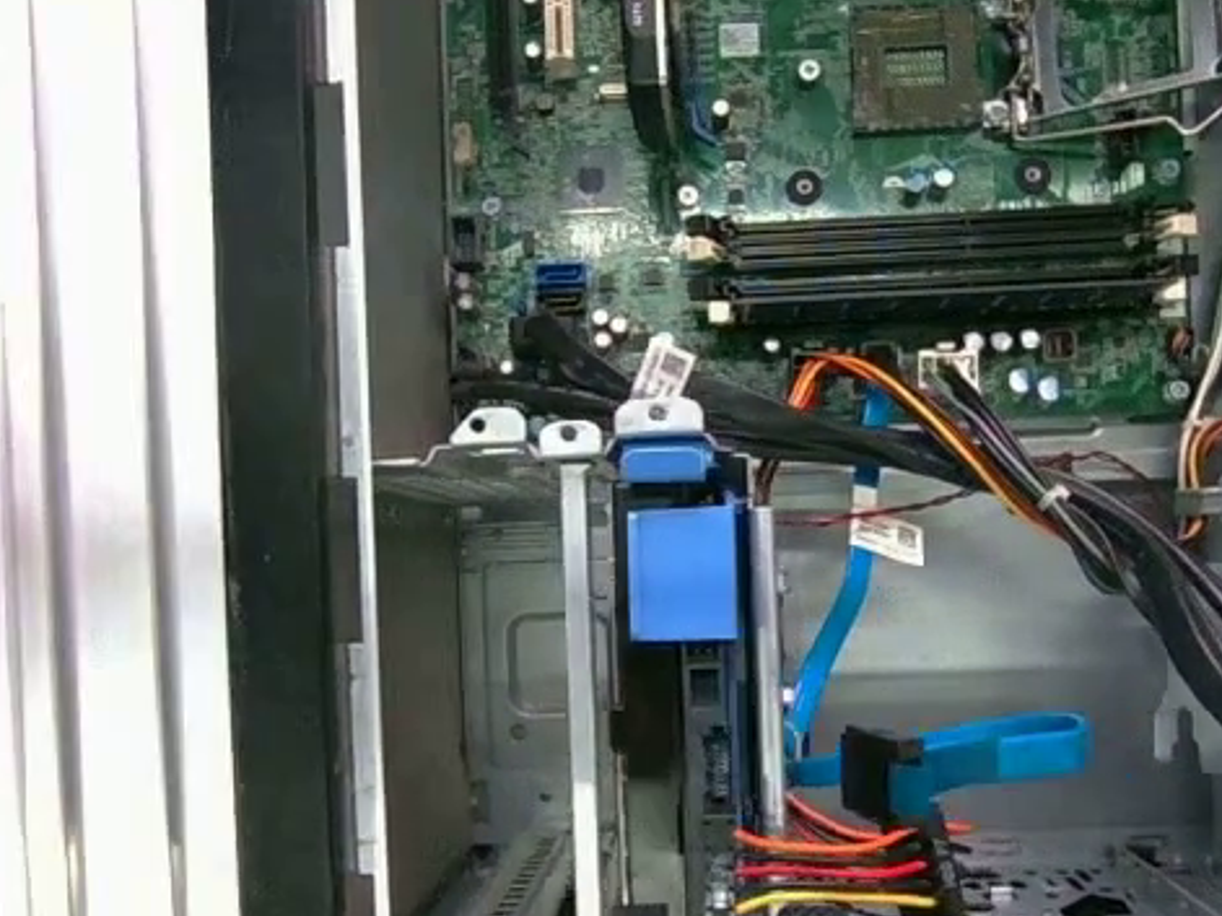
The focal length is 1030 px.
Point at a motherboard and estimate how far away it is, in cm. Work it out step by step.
Position in the image: (753, 141)
Edge pixels: (450, 169), (1186, 169)
Apparent size = 1186 - 450 = 736 px
Real size ~ 24.5 cm
Depth = focal length * real size / apparent size = 1030 * 24.5 / 736 = 34.3 cm
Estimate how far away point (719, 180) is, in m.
0.346
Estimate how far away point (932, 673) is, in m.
0.360
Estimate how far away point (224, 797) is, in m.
0.375
